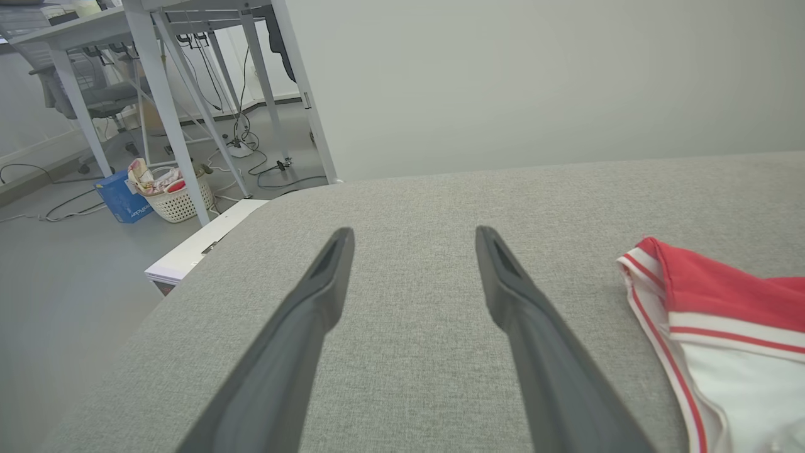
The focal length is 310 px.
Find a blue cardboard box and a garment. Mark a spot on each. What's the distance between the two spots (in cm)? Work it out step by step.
Blue cardboard box: at (127, 203), depth ~ 141.6 cm
Garment: at (719, 316), depth ~ 17.0 cm
Offset across the image ~ 150.5 cm
Depth offset = 141.6 - 17.0 = 124.6 cm
Total distance = sqrt(offset across the image**2 + depth offset**2) = sqrt(150.5**2 + 124.6**2) = 195.4 cm
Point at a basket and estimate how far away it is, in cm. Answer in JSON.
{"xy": [172, 205], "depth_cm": 133.0}
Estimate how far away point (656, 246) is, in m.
0.198
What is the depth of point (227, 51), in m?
2.485
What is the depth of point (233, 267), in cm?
35.2
